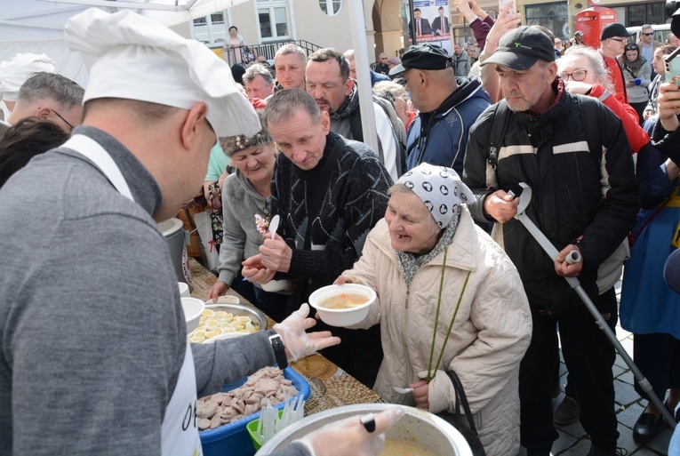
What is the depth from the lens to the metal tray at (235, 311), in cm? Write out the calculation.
Opposite edges: (205, 303), (267, 328)
Physical span across the line of sight: about 33.4 cm
Span in pixels = sqrt((267 - 205)^2 + (328 - 303)^2) = 67 px
Focal length: about 550 px
Depth = focal length * physical span / span in pixels = 550 * 33.4 / 67 = 274.2 cm
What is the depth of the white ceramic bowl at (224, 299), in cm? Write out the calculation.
Opposite edges: (205, 301), (240, 301)
Physical span across the line of sight: about 18.8 cm
Span in pixels = 240 - 205 = 35 px
Depth = focal length * physical span / span in pixels = 550 * 18.8 / 35 = 295.4 cm
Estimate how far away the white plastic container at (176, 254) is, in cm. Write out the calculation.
Opposite edges: (166, 220), (190, 285)
Physical span across the line of sight: about 39.6 cm
Span in pixels = sqrt((190 - 166)^2 + (285 - 220)^2) = 69 px
Depth = focal length * physical span / span in pixels = 550 * 39.6 / 69 = 315.7 cm
